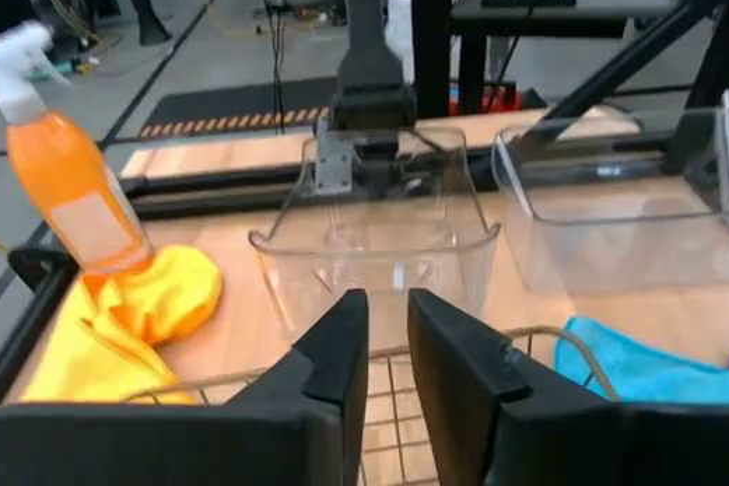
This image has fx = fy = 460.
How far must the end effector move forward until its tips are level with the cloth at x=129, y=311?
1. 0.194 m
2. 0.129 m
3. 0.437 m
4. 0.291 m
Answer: 4.
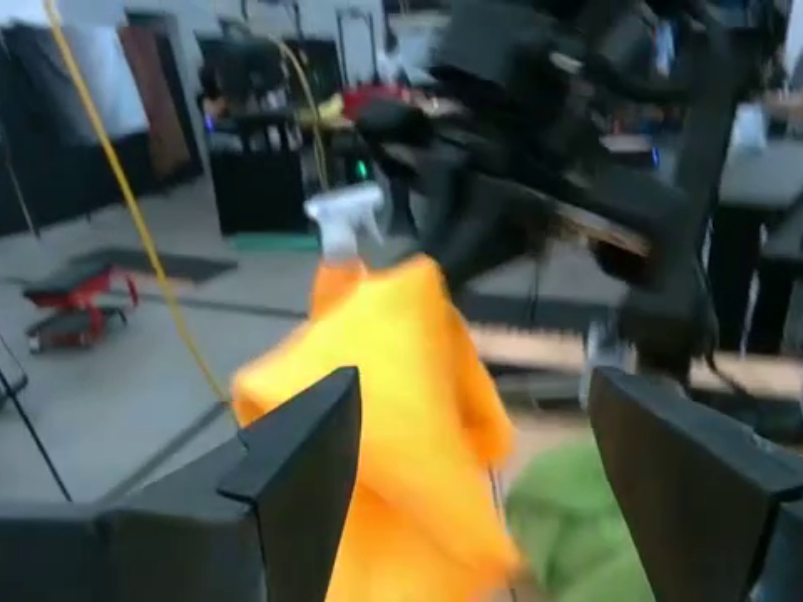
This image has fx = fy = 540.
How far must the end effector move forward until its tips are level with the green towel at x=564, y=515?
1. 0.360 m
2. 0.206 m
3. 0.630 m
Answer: 2.
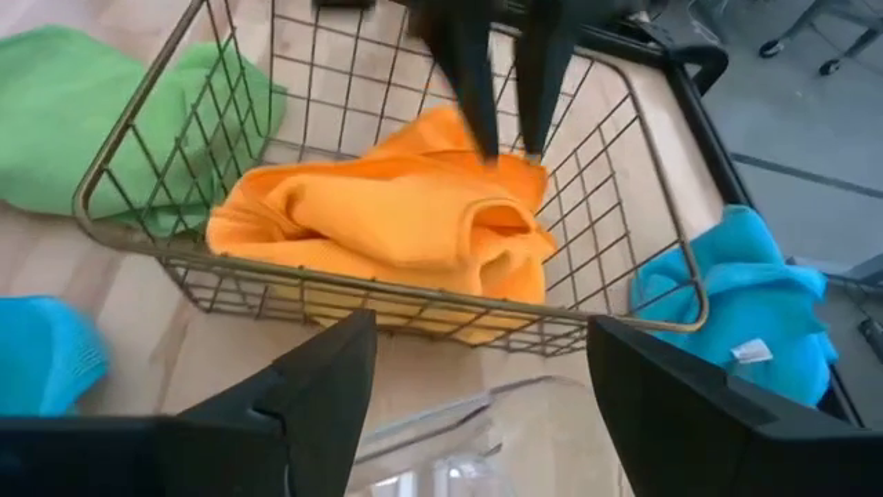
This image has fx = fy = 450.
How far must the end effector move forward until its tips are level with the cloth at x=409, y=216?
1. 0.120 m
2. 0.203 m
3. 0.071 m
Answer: 1.
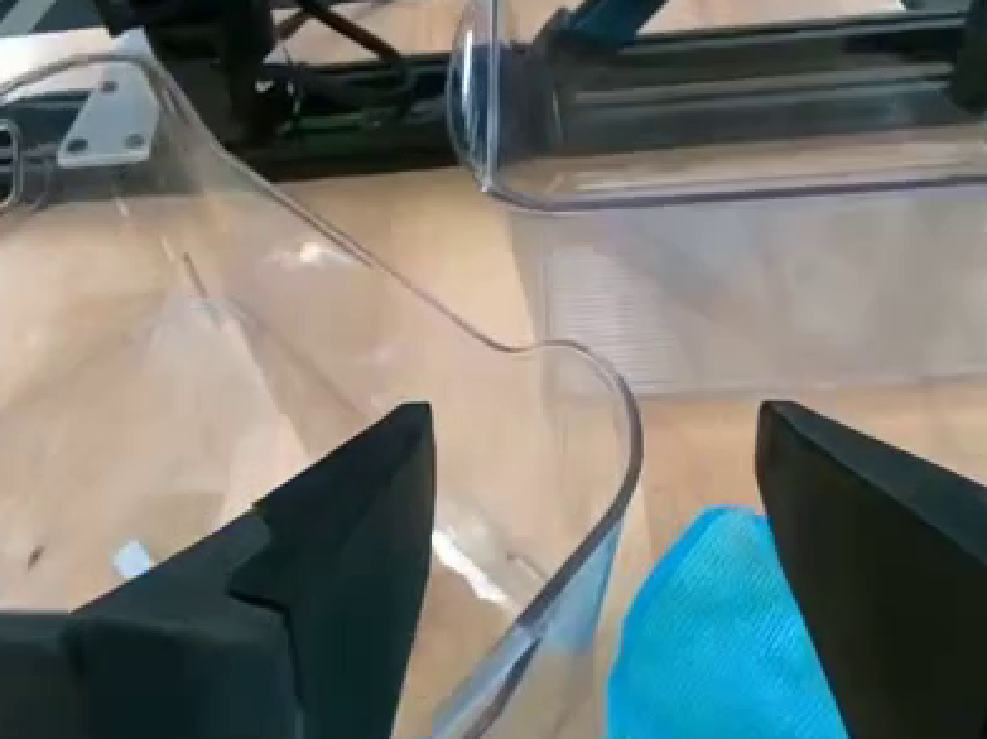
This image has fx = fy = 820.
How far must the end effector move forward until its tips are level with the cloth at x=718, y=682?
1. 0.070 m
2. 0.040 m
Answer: 1.
